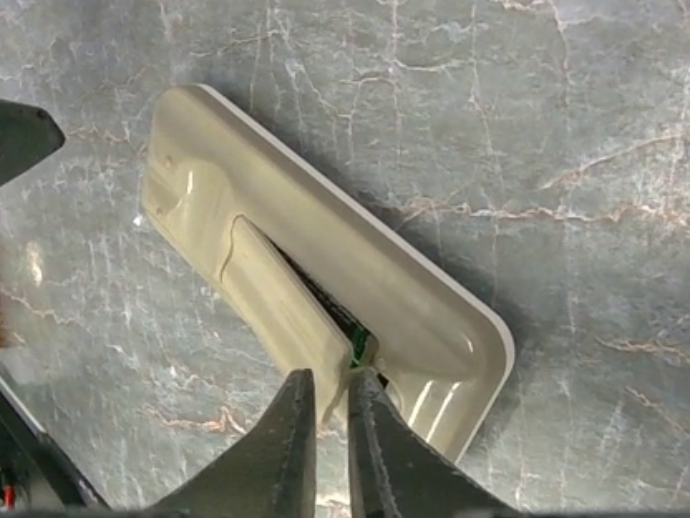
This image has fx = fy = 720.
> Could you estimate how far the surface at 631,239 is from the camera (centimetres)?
Roughly 14 cm.
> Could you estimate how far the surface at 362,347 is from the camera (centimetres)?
I'd say 16 cm.
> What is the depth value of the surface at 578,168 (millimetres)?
It's roughly 142 mm from the lens.
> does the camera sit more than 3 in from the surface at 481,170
Yep.
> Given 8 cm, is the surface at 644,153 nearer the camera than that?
Nope.
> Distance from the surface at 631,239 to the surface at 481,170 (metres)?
That's roughly 0.04 m.
